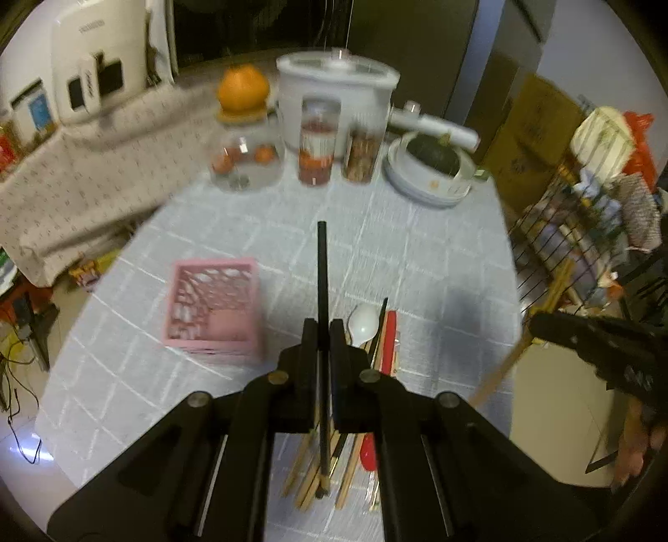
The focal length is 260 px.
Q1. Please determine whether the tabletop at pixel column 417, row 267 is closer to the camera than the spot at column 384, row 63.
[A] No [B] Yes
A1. B

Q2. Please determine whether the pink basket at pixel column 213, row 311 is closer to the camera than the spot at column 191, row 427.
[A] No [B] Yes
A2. A

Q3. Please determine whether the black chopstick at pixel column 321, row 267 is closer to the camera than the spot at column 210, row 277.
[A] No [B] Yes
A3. B

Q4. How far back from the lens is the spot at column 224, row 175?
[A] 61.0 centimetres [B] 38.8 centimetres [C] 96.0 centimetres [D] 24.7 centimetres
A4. B

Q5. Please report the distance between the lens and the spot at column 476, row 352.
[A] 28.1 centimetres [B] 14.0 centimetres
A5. A

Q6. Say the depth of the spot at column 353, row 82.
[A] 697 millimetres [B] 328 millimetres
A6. B

